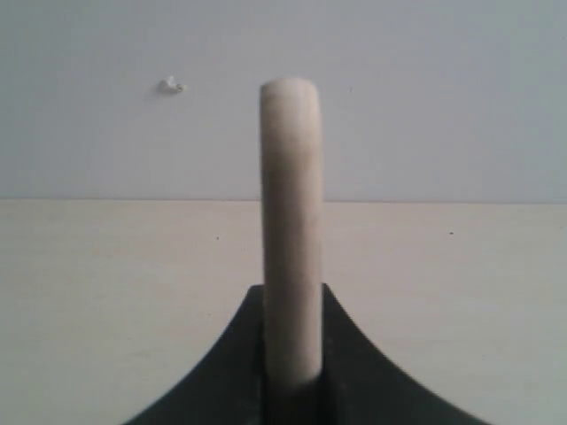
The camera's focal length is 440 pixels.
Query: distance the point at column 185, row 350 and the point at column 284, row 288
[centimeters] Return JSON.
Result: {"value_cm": 24.9}
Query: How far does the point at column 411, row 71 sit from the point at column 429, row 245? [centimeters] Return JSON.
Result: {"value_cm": 16.6}
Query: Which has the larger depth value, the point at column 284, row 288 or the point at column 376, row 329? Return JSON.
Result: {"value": "point at column 376, row 329"}
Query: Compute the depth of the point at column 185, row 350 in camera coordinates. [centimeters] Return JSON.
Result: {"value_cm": 29.7}
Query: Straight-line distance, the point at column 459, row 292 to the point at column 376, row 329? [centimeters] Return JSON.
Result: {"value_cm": 8.4}
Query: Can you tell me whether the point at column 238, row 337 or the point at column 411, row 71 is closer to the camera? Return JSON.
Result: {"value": "point at column 238, row 337"}
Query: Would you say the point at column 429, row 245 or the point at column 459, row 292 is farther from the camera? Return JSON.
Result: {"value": "point at column 429, row 245"}
